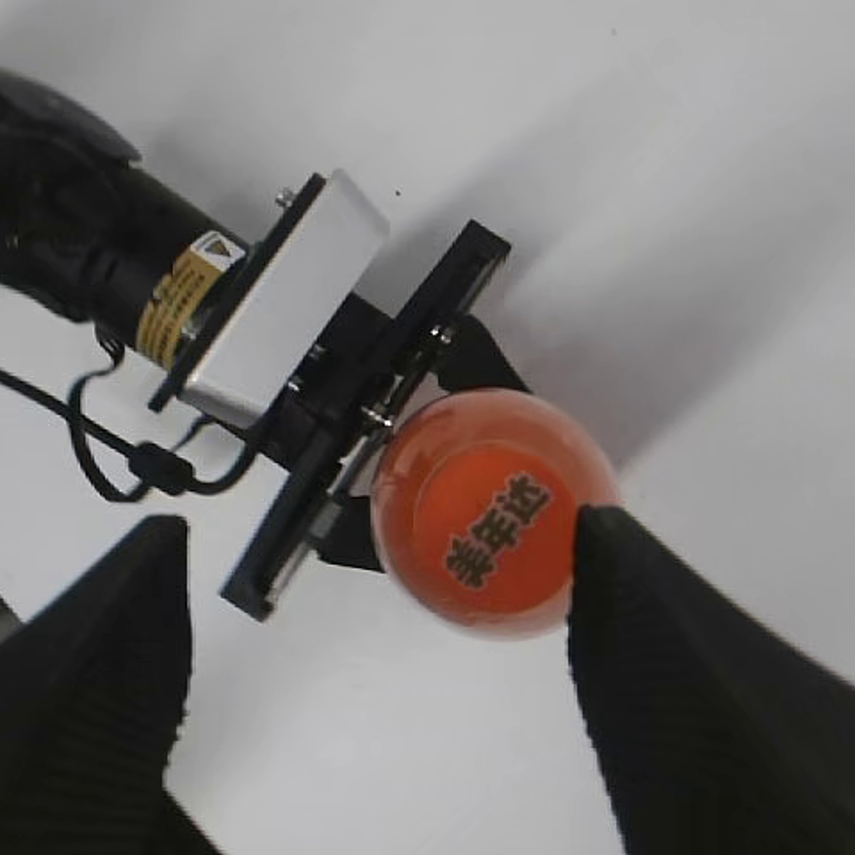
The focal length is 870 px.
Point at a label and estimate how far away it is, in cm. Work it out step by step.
Pixel: (214, 253)
Edge pixels: (144, 355), (224, 235)
Span in pixels = √((224 - 144)² + (355 - 235)²) = 144 px
Real span ≈ 5.0 cm
Depth = focal length × real span / span in pixels = 870 × 5.0 / 144 = 30.2 cm
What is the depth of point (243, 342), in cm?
22.6
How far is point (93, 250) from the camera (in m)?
0.30
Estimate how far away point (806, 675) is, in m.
0.08
